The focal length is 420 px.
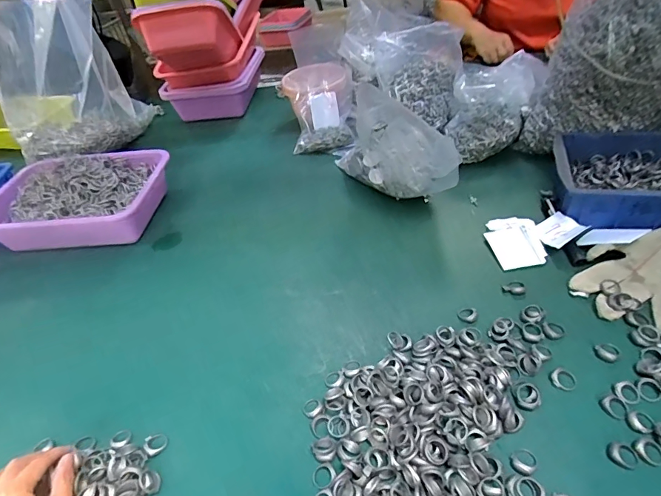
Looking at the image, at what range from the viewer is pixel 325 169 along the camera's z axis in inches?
33.21

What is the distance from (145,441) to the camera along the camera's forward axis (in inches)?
17.69

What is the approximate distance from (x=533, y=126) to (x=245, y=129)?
2.179 ft

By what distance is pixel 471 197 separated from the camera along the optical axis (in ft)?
2.392

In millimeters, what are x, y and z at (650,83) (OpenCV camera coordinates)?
(507, -261, 661)

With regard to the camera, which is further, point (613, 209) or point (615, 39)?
point (615, 39)

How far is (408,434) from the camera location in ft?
1.325

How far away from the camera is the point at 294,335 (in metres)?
0.536

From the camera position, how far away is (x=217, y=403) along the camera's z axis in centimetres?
48.3

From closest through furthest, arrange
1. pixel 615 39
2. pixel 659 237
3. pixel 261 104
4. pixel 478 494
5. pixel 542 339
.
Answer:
pixel 478 494
pixel 542 339
pixel 659 237
pixel 615 39
pixel 261 104

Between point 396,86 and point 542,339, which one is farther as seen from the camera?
point 396,86

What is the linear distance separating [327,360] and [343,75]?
27.58 inches

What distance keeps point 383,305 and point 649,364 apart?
11.66 inches

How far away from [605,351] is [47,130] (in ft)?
3.695

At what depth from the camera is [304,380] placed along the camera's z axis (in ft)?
1.599

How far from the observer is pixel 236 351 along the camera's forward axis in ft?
1.750

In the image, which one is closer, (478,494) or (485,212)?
(478,494)

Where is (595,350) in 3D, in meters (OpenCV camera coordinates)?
(0.298, 0.115, 0.469)

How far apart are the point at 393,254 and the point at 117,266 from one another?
1.487 feet

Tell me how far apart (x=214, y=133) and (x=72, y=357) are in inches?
26.66

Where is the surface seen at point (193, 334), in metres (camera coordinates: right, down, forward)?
(-0.183, 0.116, 0.558)

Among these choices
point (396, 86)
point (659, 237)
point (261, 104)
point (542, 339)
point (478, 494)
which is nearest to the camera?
point (478, 494)

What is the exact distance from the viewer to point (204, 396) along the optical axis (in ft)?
1.617
